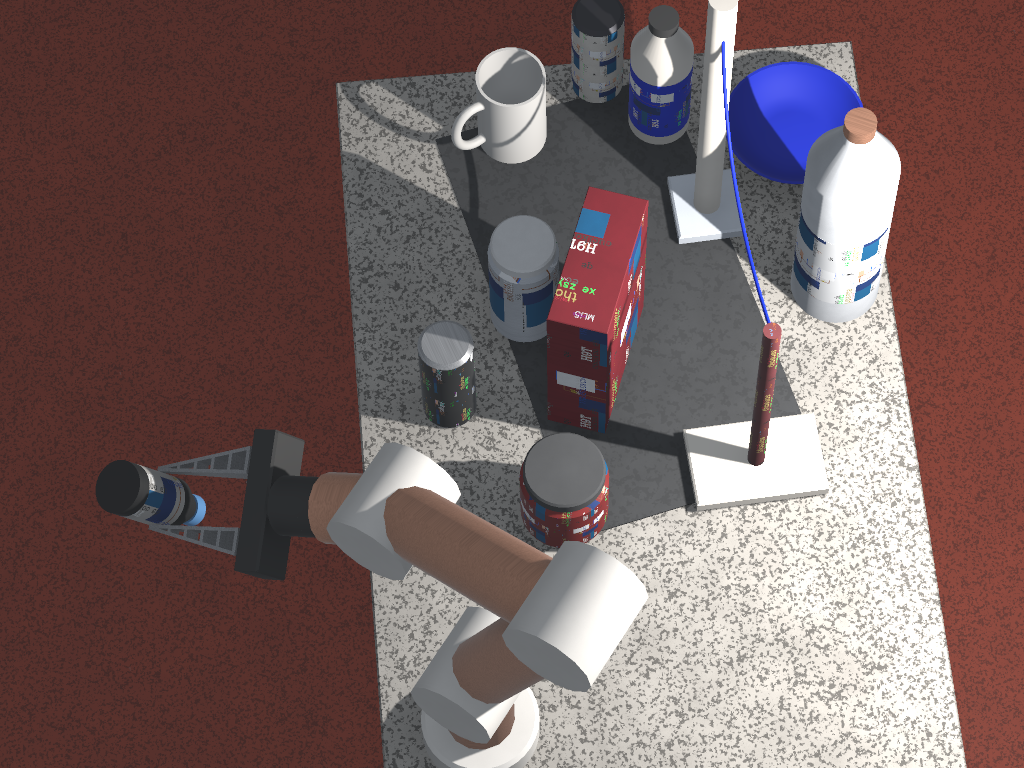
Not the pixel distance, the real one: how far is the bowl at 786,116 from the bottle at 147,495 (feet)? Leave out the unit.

2.6

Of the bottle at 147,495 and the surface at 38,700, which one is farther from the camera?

surface at 38,700

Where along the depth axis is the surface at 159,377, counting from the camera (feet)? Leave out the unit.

12.7

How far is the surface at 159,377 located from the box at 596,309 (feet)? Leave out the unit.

3.7

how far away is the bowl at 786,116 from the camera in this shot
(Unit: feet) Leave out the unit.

10.5

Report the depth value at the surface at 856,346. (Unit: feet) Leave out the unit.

10.1

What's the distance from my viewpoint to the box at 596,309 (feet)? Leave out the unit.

9.4

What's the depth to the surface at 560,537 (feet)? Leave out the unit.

9.7

